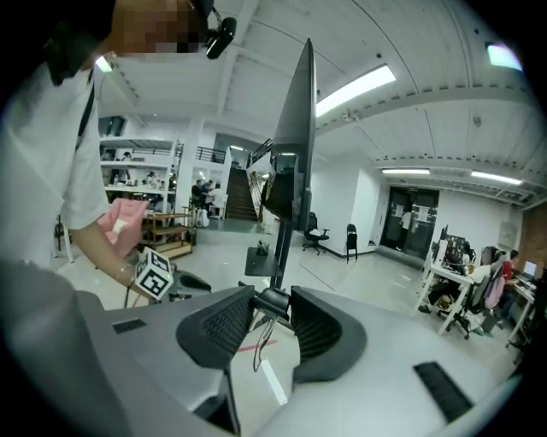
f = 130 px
What depth does the camera see the surface at (347, 144) at? Use centimeters. 264
How far is the surface at (197, 128) from me, looking through this camera? Use centimeters. 203
Estimate the true distance between the surface at (231, 111) and the surface at (367, 143). Use centimeters. 312
Work out how far the surface at (320, 184) is from the camera's viewpoint. Use centimeters. 391
Of the surface at (306, 150) and the surface at (367, 143), which sits deeper in the scene? surface at (367, 143)
How far does the surface at (231, 111) lie from the point of view of this shot? Use centimeters. 215
